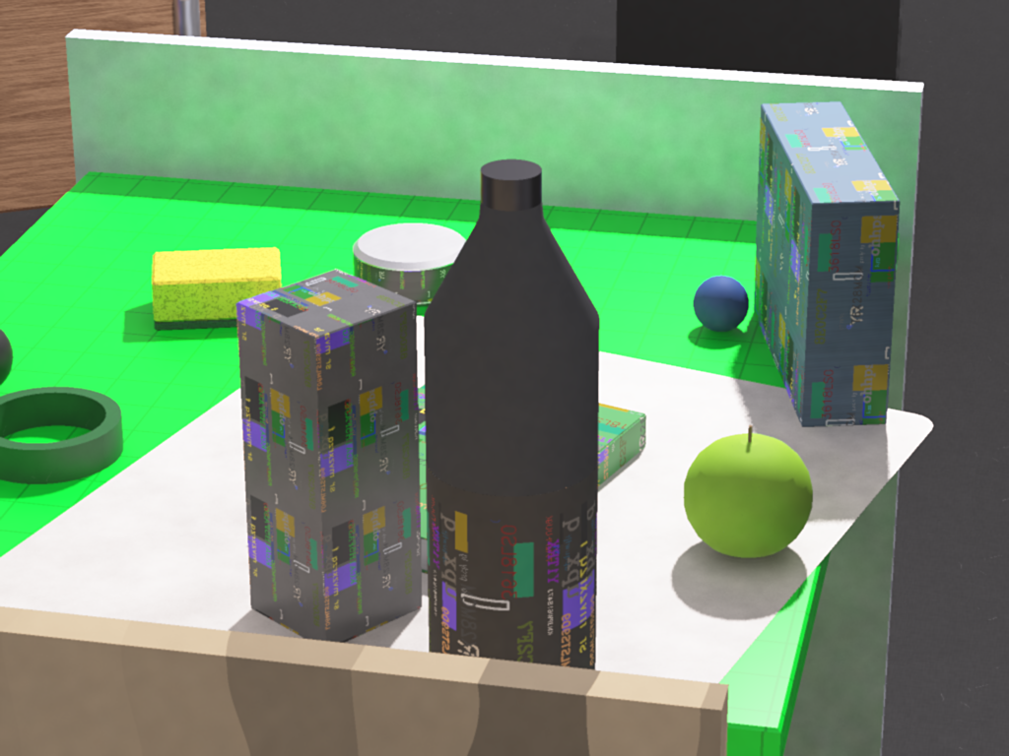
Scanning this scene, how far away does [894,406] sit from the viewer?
217.2cm

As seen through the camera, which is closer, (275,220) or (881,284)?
(881,284)

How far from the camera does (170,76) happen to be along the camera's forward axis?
7.183ft

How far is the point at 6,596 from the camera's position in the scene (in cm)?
158.9

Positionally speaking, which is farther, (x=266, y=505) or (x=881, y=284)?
(x=881, y=284)

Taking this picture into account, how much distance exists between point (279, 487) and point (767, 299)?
0.51m

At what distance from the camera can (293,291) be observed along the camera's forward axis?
1508 millimetres

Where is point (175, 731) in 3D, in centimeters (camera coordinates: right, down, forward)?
(-13.5, 14.6, 112.9)

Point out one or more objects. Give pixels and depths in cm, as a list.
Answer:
- box (331, 455): 148.6 cm
- bottle (512, 439): 134.8 cm

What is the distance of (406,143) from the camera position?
216.9 centimetres

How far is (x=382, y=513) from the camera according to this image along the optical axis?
5.012 feet

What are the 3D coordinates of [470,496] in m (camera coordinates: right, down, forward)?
(-0.017, 0.059, 1.366)

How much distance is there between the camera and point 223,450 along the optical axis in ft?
5.79

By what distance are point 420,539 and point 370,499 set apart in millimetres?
52

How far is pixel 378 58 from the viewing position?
2145mm

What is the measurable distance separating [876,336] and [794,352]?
63mm

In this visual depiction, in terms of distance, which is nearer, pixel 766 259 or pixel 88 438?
pixel 88 438

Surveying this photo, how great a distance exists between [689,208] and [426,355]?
2.642ft
